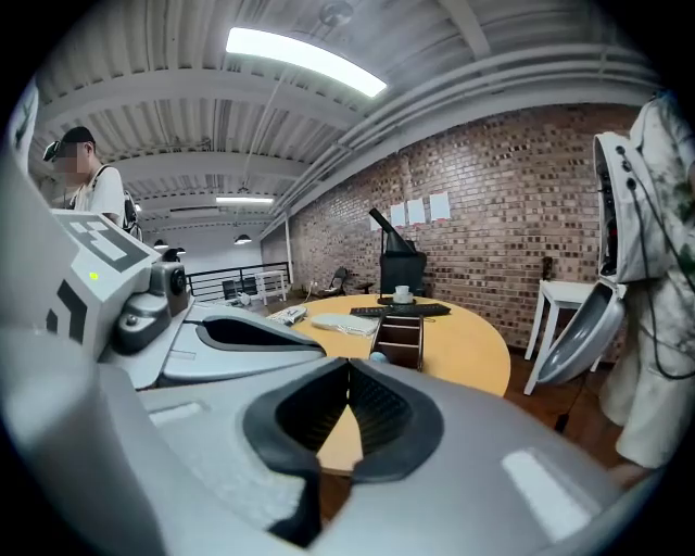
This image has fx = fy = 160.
Q: What is the true 3D distance from the spot at pixel (339, 185) to the spot at pixel (265, 310)? Use feet. Answer in a sentence.
A: Measured in 3D, the distance from the spot at pixel (339, 185) to the spot at pixel (265, 310) is 9.7 ft.
Q: Would you say the brown wooden organizer is behind the spot at pixel (424, 224), depth-wise, from the camera's view?
A: No
